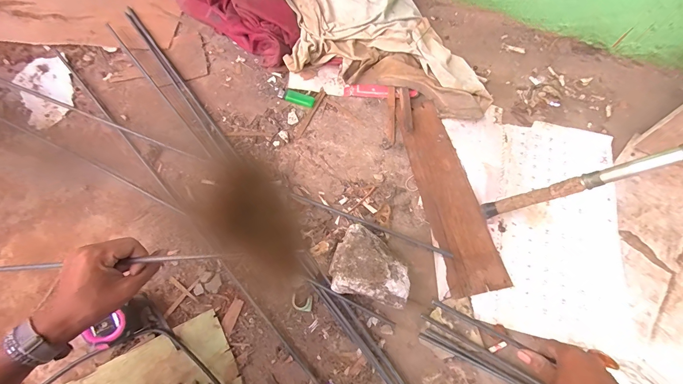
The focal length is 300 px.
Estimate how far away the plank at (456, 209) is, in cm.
59.1
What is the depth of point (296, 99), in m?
0.643
